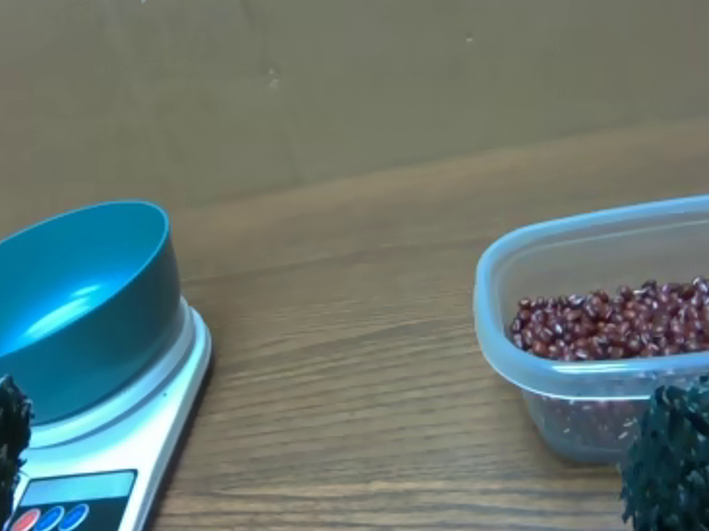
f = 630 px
Q1. How far sideways must you move the gripper to be aligned with the blue bowl at column 30, row 295?
A1. 8.6 inches left

Q2. To line the hand up with the white scale at column 99, row 454, how far left or right, and how far up or down?
A2. 5.2 inches left; 8.0 inches down

Q3. Camera distance of the white scale at column 99, row 454?
A3. around 13.5 inches

Q4. Going 7 inches along the direction the fingers point: short of the blue bowl at column 30, row 295 still?
A4. yep

